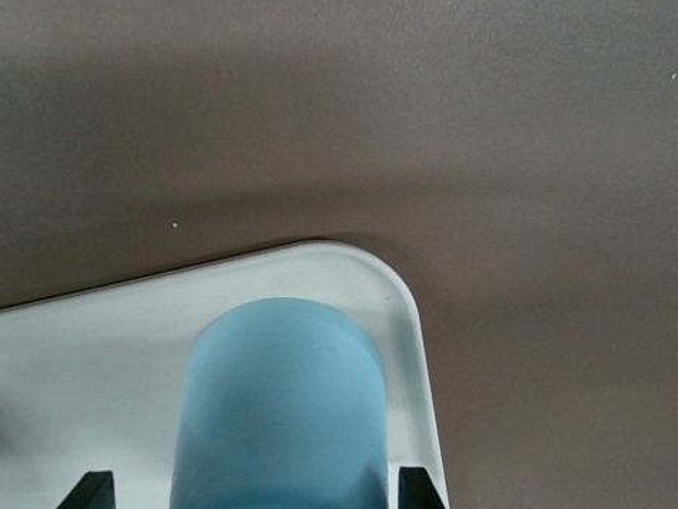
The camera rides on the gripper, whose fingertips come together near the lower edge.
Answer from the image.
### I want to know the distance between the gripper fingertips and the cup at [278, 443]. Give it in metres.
0.034 m

